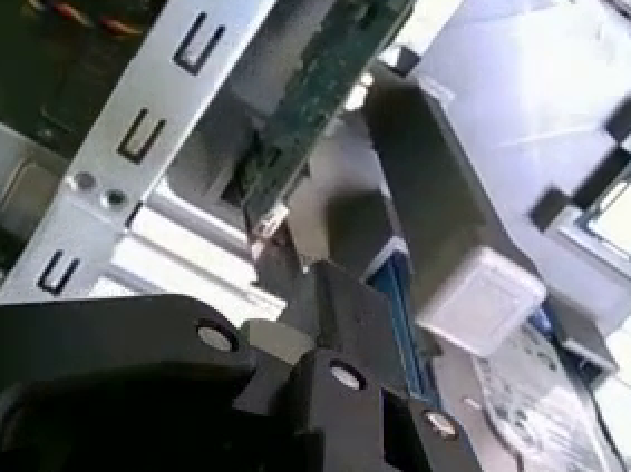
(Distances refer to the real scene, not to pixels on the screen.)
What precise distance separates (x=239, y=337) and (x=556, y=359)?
0.912 feet

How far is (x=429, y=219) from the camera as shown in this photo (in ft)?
0.902

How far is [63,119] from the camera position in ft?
0.680

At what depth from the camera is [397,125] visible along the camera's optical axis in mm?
345

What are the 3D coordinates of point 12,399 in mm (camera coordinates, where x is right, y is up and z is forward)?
(-29, -16, 83)

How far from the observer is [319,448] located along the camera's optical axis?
9.4 cm

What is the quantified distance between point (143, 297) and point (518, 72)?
0.268 m

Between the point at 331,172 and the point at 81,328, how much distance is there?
0.271 metres

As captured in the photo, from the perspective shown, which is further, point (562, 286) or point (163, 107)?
point (562, 286)

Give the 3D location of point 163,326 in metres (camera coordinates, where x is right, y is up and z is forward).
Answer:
(-0.019, -0.011, 0.111)

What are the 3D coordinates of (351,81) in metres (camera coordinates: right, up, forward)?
(0.011, 0.046, 0.272)

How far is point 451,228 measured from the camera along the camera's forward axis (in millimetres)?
255

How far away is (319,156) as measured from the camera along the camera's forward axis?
0.363m

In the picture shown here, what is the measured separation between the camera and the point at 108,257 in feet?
0.625

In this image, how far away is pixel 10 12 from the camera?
24.3cm

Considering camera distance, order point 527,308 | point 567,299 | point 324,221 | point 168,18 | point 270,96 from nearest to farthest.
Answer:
point 168,18
point 527,308
point 270,96
point 324,221
point 567,299

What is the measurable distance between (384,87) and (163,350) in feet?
0.851

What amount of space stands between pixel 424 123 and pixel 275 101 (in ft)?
0.194

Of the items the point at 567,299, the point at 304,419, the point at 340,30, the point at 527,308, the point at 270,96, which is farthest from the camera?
the point at 567,299

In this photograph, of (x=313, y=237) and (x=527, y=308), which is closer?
(x=527, y=308)

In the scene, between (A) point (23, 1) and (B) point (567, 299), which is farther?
(B) point (567, 299)

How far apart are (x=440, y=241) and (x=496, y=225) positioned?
1.6 centimetres

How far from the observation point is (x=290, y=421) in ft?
0.348
